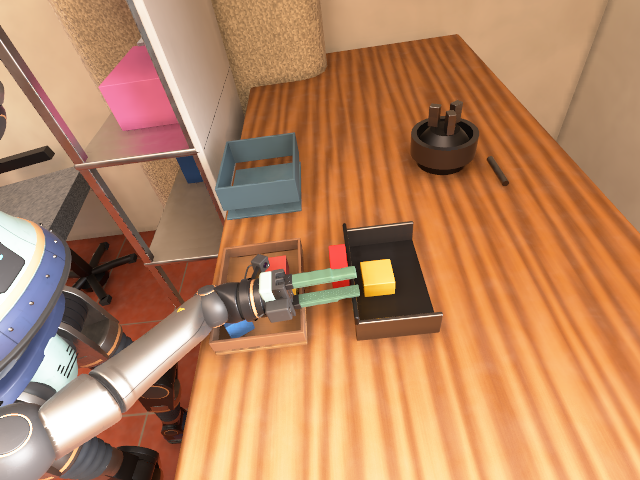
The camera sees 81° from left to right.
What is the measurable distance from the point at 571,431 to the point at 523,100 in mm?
1761

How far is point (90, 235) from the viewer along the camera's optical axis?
235.2cm

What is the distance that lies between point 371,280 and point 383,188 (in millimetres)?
317

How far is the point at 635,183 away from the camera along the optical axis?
1.516m

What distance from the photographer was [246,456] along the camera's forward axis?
1.749 ft

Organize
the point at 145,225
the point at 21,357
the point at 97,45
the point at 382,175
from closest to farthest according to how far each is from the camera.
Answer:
the point at 21,357, the point at 382,175, the point at 97,45, the point at 145,225

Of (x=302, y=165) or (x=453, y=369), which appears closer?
(x=453, y=369)

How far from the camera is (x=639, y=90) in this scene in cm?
144.4

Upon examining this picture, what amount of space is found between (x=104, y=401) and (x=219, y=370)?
217 millimetres

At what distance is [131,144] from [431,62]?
1.056 metres

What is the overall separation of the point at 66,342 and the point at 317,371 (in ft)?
1.985

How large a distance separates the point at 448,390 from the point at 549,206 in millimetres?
480

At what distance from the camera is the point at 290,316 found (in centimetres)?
57.8

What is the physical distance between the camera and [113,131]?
42.58 inches

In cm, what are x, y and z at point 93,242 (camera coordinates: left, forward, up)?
(141.1, 233.7, -1.6)

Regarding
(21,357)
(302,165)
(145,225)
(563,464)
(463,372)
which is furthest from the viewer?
(145,225)

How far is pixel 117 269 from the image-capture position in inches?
84.45

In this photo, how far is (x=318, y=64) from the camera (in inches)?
54.84

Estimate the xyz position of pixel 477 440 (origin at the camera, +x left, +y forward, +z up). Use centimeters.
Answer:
(-21.5, 51.1, -27.3)

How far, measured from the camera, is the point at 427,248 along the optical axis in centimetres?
75.8

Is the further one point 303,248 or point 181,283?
point 181,283

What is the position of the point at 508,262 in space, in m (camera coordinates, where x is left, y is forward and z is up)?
(-0.357, 0.710, -0.043)
